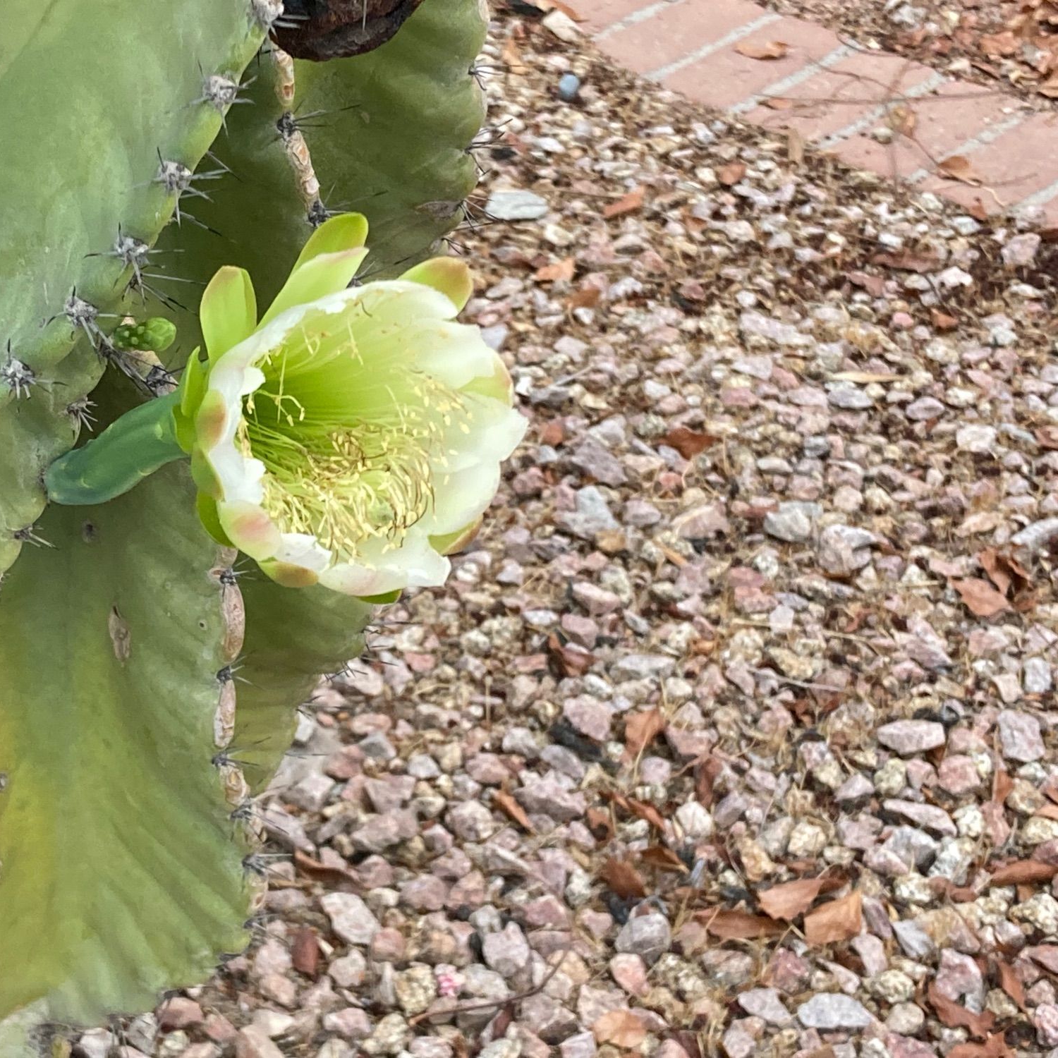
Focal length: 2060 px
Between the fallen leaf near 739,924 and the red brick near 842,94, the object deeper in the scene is the red brick.
